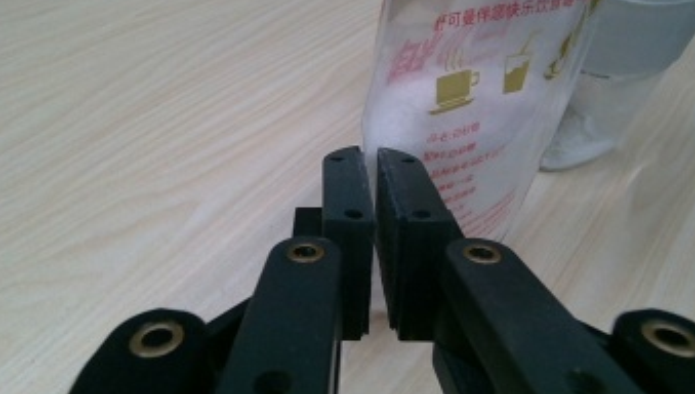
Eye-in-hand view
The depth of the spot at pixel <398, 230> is 8.4 cm.
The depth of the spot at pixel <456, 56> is 10.2 cm.
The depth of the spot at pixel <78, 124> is 26.1 cm.
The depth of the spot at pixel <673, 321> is 6.2 cm.
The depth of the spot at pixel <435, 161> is 12.4 cm.
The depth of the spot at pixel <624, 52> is 19.8 cm.
